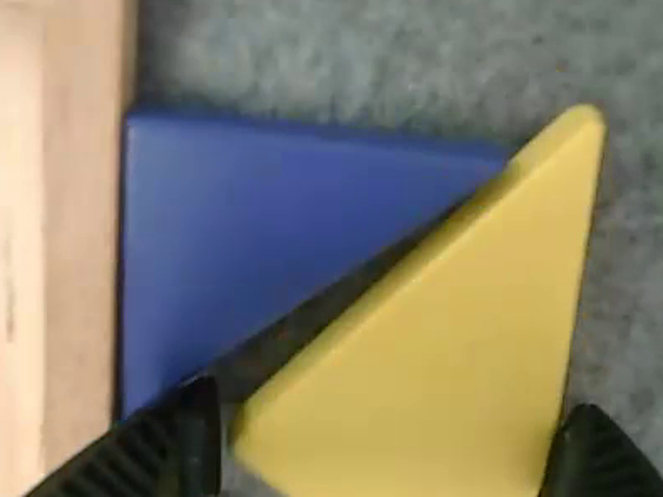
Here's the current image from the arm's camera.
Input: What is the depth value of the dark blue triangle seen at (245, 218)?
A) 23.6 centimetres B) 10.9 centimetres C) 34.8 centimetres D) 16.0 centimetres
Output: B)
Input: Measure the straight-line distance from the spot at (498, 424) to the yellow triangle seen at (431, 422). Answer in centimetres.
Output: 1.1 centimetres
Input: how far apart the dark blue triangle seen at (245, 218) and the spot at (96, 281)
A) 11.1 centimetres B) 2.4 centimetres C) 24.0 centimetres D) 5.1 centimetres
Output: B)
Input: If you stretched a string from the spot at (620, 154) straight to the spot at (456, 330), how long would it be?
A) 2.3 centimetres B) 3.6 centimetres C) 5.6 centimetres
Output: B)
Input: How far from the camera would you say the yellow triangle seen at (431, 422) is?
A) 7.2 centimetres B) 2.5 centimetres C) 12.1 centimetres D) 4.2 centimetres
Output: C)
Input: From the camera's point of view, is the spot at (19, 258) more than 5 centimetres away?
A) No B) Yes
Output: B)
